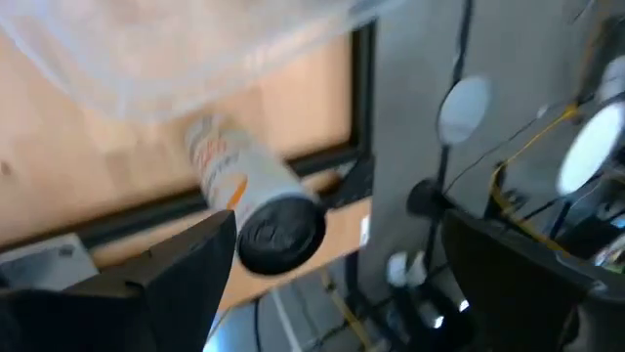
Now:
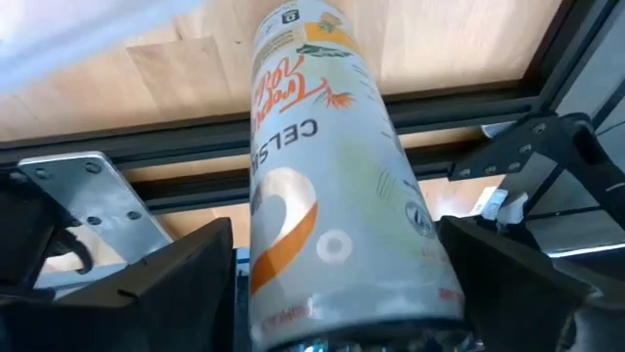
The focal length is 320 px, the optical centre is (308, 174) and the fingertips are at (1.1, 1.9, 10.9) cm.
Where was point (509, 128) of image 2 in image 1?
[353, 167]
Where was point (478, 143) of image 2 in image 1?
[341, 182]
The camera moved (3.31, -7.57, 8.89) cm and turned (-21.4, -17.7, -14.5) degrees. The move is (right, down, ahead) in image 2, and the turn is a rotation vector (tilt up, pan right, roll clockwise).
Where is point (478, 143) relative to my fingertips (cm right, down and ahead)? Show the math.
Match in image 1: (341, 182)
Lens distortion: small
With the camera's turn undone = (341, 182) rotated by (21.4, 17.7, 14.5) degrees = (466, 77)
Parallax in y = 77 - 143 = -66 px
Pixels from centre = 77 - 174 = -97 px
Depth = (focal length * move down - pixels from centre * move ahead) / parallax = (320 * (-7.57) - (-97) * 8.89) / (-66) = (-2422.4 - (-862.33)) / (-66) = -1560.07 / (-66) = 23.6 cm
Right of the camera = (x - centre x) * depth / focal length = (478 - 308) * 23.6 / 320 = 12.5 cm
Down from the camera = (y - centre y) * depth / focal length = (143 - 174) * 23.6 / 320 = -2.3 cm
Offset = (right, down, depth) - fingertips = (12.5, -2.3, 23.6) - (1.1, 1.9, 10.9) = (11.4, -4.2, 12.7) cm
Would the fingertips close on that exact spot? no
